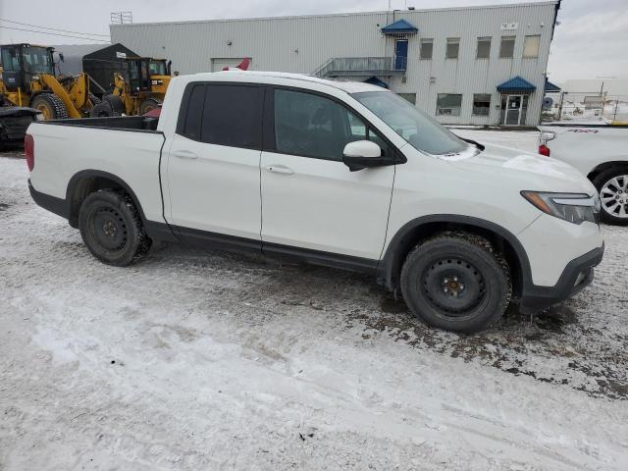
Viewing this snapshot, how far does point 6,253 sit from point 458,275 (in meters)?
4.83

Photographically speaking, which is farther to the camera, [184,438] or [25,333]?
[25,333]

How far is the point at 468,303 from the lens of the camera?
356cm

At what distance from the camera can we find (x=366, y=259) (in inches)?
148

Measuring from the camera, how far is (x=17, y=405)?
2.73 metres

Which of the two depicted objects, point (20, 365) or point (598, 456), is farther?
point (20, 365)

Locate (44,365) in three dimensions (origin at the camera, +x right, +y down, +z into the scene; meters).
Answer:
(-1.79, 0.87, 3.12)

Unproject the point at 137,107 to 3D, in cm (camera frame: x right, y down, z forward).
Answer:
(-764, -555, 2033)

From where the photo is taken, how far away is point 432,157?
11.6 ft

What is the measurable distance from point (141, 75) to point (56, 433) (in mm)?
20082

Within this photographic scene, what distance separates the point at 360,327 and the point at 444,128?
2.24 metres

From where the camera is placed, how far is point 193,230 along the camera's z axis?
4336 mm

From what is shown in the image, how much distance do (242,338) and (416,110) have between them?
8.97 feet

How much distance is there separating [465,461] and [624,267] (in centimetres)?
381

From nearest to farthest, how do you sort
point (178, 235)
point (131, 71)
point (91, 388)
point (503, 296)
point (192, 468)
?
point (192, 468) → point (91, 388) → point (503, 296) → point (178, 235) → point (131, 71)

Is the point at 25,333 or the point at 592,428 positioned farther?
the point at 25,333

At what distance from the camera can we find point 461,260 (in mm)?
3533

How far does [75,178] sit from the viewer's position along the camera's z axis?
187 inches

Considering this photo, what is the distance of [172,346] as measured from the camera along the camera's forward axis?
339 cm

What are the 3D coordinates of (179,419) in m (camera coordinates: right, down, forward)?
(-0.77, 1.04, 2.66)

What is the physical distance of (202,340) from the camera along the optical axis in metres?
3.48

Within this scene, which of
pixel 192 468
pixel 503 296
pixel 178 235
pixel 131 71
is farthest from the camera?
pixel 131 71

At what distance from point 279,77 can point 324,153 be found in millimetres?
856
